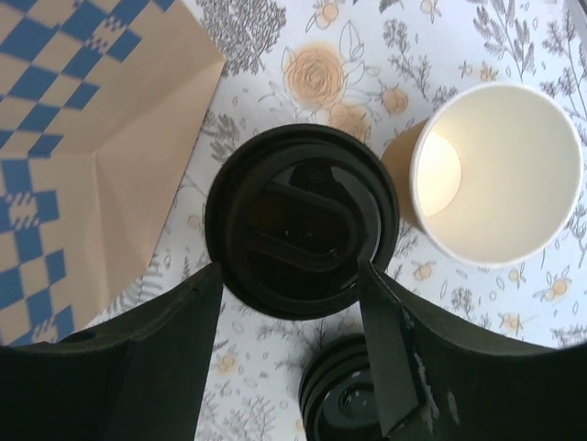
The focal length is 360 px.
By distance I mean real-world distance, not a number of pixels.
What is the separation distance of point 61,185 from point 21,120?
3.7 centimetres

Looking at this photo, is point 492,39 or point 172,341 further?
point 492,39

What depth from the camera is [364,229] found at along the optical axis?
0.162 metres

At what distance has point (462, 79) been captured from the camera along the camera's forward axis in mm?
253

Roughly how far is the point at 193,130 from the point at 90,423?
20.4 cm

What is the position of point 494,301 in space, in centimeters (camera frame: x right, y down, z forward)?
(15.8, 6.1, 28.2)

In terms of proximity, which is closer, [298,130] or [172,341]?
[172,341]

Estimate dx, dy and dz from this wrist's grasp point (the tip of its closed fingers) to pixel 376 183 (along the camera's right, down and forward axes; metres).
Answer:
(0.038, -0.038, 0.013)

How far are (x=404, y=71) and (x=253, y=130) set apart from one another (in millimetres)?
112

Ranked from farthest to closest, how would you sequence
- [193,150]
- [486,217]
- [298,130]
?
[193,150] → [486,217] → [298,130]

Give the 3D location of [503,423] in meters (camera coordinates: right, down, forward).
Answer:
(0.032, 0.030, 0.054)

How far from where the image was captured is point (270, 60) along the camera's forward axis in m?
0.238

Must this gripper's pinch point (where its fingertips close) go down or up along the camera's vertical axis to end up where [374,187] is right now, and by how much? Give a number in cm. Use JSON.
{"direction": "up", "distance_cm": 3.5}

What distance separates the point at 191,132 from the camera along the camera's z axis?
9.32 inches

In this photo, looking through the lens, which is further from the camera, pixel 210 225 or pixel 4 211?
pixel 210 225

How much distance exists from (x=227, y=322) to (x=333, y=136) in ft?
0.540

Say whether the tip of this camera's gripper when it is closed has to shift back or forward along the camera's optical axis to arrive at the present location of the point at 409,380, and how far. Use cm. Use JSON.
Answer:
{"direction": "back", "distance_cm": 6.3}

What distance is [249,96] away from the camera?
0.240 meters

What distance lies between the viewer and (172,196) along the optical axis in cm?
24.4

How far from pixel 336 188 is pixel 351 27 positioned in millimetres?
145

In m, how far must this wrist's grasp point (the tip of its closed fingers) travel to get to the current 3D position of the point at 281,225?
0.021

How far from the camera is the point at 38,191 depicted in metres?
0.128

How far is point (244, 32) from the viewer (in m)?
0.234

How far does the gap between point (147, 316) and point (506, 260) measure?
16.6cm

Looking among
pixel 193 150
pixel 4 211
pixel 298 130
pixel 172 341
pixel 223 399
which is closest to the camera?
pixel 172 341

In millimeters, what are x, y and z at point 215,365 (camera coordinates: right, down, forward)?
(-58, 104, 266)

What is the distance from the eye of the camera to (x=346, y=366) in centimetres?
22.9
